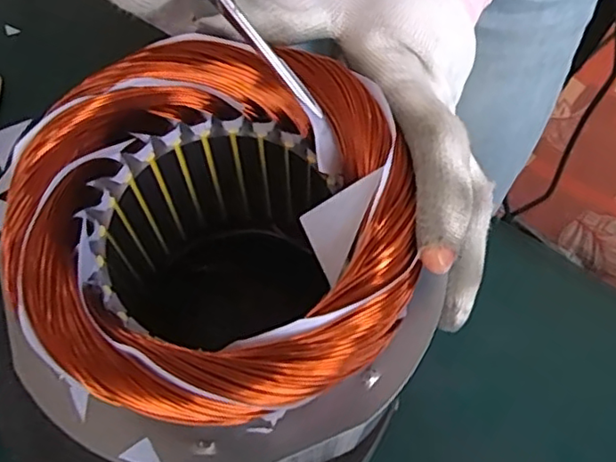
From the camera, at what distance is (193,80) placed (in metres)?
0.213

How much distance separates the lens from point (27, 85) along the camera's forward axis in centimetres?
37.4

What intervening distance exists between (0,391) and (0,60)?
215 millimetres

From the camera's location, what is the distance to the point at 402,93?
198 mm

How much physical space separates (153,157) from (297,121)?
56 millimetres

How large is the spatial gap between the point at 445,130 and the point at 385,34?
4.7 centimetres

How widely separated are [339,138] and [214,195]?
86 mm

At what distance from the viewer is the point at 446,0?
8.48 inches

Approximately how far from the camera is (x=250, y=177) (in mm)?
260

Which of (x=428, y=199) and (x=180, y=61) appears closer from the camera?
(x=428, y=199)

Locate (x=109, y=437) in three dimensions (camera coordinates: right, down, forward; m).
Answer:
(-0.059, 0.061, 0.186)

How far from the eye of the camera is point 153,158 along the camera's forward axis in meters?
0.226

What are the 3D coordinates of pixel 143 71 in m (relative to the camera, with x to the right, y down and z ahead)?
(-0.057, -0.056, 0.205)

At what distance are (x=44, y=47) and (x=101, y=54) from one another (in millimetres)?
39

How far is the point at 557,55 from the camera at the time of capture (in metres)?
0.410

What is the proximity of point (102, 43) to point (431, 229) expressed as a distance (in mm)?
297

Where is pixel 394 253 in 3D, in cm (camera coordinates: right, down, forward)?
(2.5, 0.6, 17.8)

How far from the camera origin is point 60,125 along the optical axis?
19.2cm

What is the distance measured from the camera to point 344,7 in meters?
0.214
